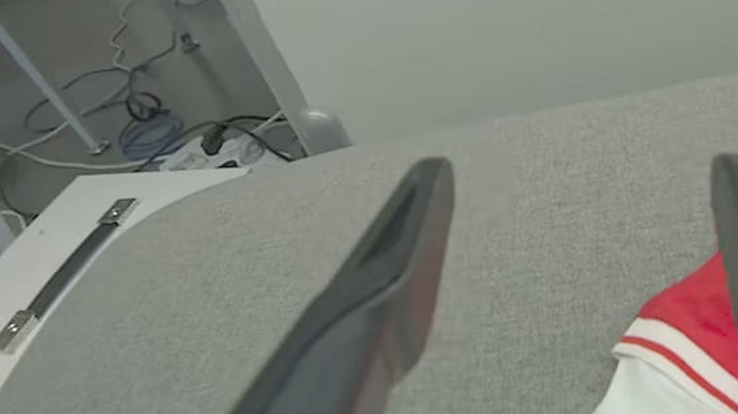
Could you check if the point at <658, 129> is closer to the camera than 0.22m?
No.
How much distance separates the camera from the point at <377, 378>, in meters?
About 0.080m.
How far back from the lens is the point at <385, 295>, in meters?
About 0.081m.
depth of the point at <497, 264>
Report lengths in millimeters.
About 297mm.
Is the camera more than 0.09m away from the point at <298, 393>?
No.
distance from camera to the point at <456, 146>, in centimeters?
About 39.1cm.
